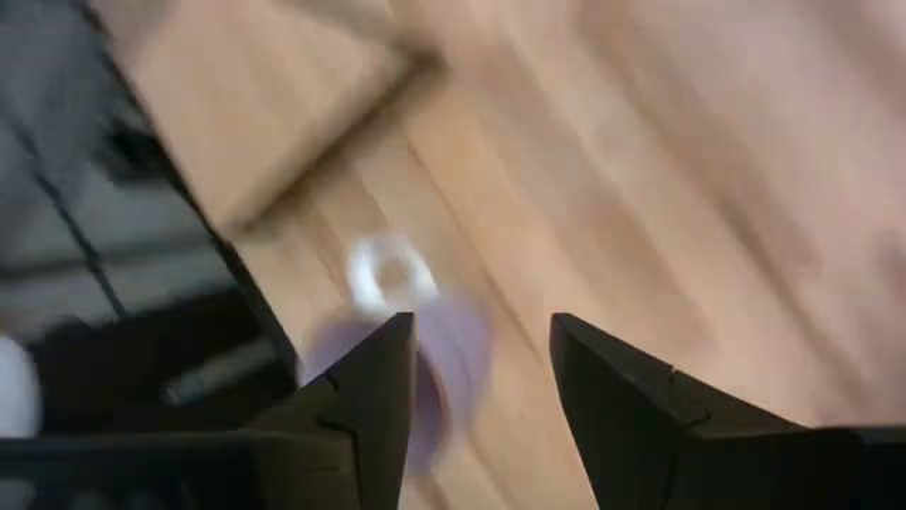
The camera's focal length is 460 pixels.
Question: Please report the left/right offset of the purple mug at (456, 346) from the gripper. I need it in centimeters.
Answer: 0.8 centimetres left

